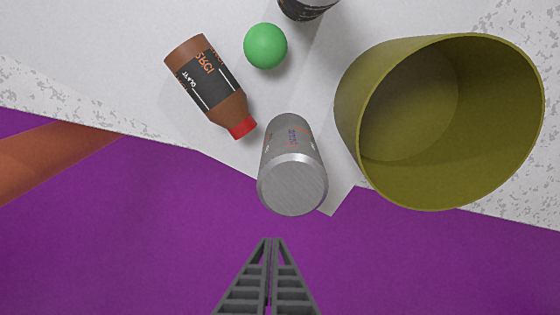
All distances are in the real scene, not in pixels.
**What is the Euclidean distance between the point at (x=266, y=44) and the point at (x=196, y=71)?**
~68 mm

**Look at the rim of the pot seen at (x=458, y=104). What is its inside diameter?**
~135 mm

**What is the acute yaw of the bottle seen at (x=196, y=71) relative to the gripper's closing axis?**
~56 degrees

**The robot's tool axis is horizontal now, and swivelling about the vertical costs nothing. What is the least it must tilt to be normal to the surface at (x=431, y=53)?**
~89 degrees

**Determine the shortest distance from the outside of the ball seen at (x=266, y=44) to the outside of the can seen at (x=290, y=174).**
~50 mm

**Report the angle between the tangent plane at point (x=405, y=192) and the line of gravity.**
~0 degrees

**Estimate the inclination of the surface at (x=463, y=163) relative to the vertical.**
~0 degrees

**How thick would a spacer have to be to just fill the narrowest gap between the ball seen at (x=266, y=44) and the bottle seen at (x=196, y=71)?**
~21 mm

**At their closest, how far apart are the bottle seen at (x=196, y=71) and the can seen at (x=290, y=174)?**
~12 mm

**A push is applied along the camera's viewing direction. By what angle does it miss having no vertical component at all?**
~68 degrees

